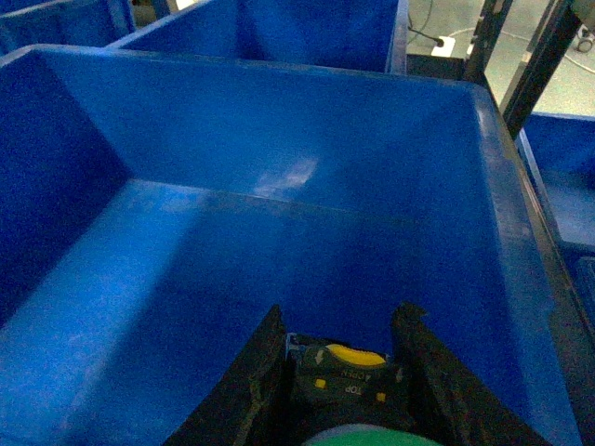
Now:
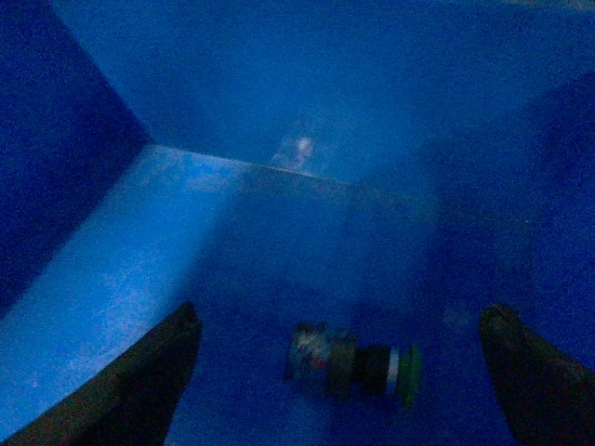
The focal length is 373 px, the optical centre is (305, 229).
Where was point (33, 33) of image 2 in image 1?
[48, 98]
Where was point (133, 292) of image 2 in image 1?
[122, 286]
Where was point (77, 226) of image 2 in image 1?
[74, 241]
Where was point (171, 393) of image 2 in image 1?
on the gripper
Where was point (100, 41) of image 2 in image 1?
[98, 102]
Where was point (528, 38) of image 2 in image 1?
[385, 97]
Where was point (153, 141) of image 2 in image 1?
[135, 176]
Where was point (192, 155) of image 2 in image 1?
[167, 186]
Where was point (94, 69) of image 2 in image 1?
[91, 122]
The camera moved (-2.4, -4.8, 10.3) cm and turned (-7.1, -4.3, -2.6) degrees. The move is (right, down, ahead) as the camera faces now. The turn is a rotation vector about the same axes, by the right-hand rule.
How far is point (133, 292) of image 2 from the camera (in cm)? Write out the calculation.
Same point in image 1: (122, 286)
Lens distortion: small
Without the rotation = (122, 286) rotated by (7.1, 4.3, 2.6) degrees = (156, 231)
Parallax in y = 231 − 292 = -61 px
Pixels from centre = 231 − 229 = 2 px
Depth = (focal length × move down − pixels from centre × move ahead) / parallax = (373 × (-4.8) − 2 × 10.3) / (-61) = (-1790.4 − 20.6) / (-61) = -1811 / (-61) = 29.7 cm
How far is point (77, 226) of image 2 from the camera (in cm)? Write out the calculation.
Same point in image 1: (74, 241)
Lens distortion: small
Without the rotation = (74, 241) rotated by (7.1, 4.3, 2.6) degrees = (111, 186)
Parallax in y = 186 − 226 = -40 px
Pixels from centre = 186 − 229 = -43 px
Depth = (focal length × move down − pixels from centre × move ahead) / parallax = (373 × (-4.8) − (-43) × 10.3) / (-40) = (-1790.4 − (-442.9)) / (-40) = -1347.5 / (-40) = 33.7 cm
